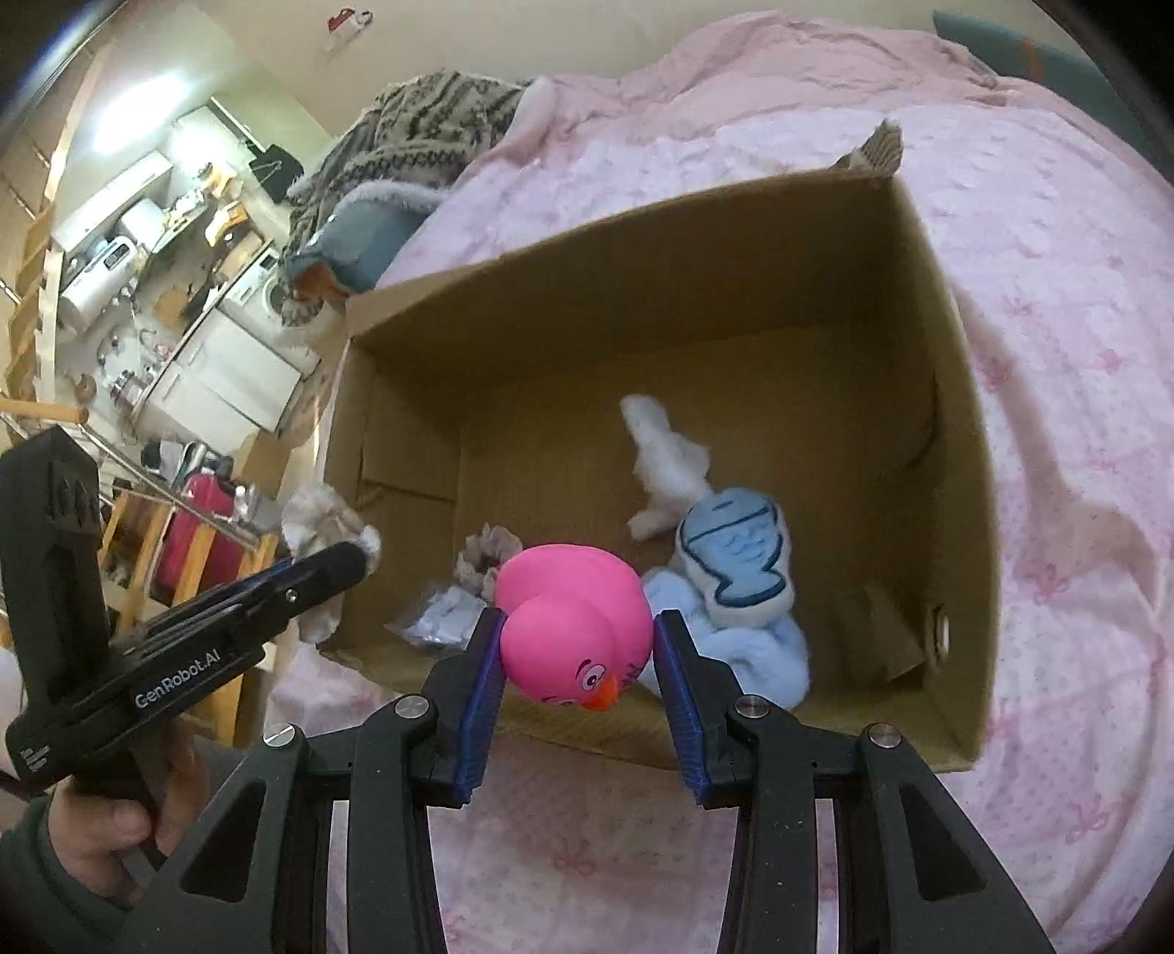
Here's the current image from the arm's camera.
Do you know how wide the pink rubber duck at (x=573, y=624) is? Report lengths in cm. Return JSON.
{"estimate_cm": 3.8}
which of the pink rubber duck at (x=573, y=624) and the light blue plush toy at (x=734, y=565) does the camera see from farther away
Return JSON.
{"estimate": "light blue plush toy"}
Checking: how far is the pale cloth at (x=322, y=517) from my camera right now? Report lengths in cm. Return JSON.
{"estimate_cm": 16.2}
